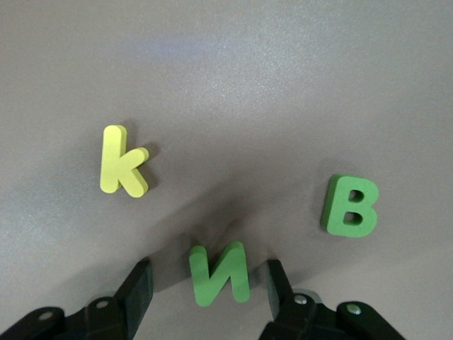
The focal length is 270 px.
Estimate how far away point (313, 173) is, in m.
0.14
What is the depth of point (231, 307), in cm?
15.5
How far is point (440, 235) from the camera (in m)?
0.15
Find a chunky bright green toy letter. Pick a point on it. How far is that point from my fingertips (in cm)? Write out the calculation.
Where the fingertips would meet: pixel (209, 271), depth ≈ 16.4 cm
Chunky bright green toy letter: pixel (231, 265), depth ≈ 14.1 cm
Forward = object depth - fingertip depth = 14.1 - 16.4 = -2.3 cm
Right of the fingertips ≈ 1.3 cm
Down from the fingertips ≈ -1.1 cm
Straight-line distance = √(forward² + right² + down²) = √((-2.3)² + 1.3² + (-1.1)²) = 2.9 cm
